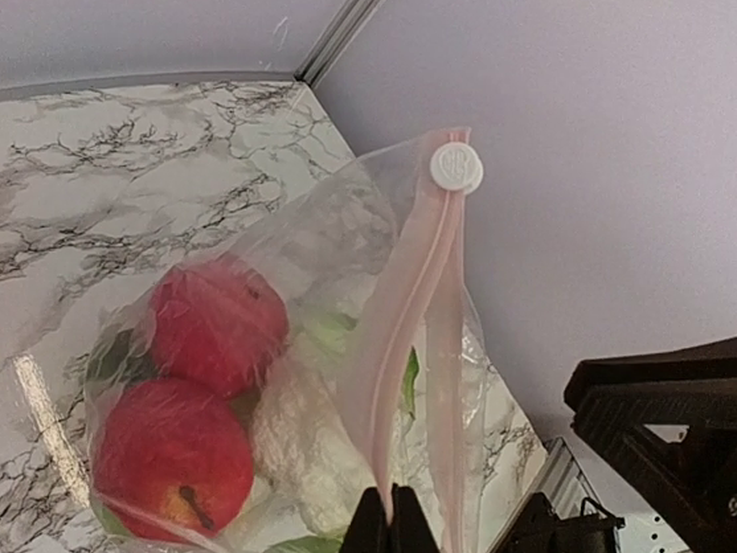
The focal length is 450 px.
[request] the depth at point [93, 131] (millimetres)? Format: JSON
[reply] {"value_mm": 415}
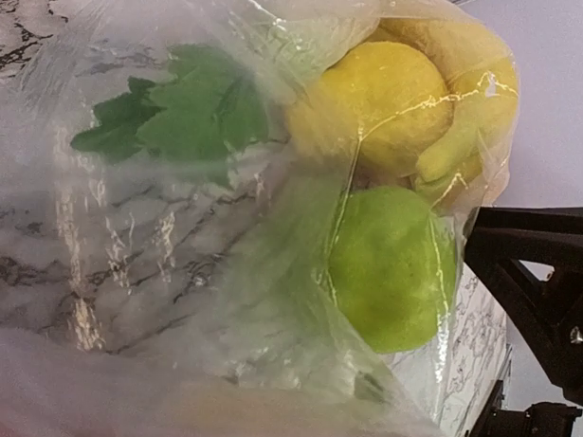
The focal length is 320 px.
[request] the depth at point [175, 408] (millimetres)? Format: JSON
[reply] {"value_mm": 96}
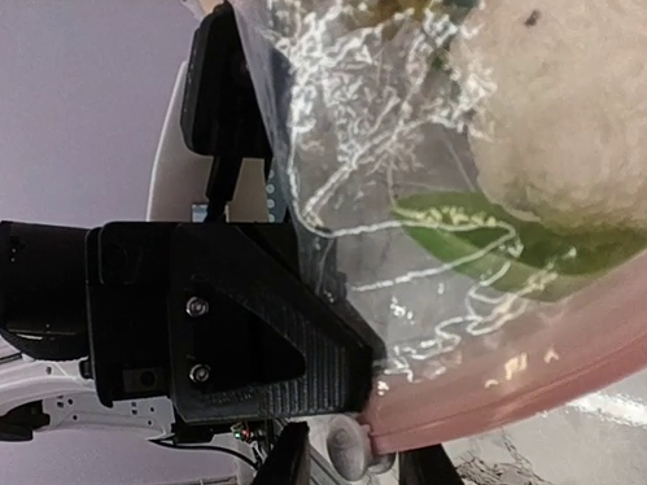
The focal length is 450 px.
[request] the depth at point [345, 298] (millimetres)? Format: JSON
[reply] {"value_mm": 97}
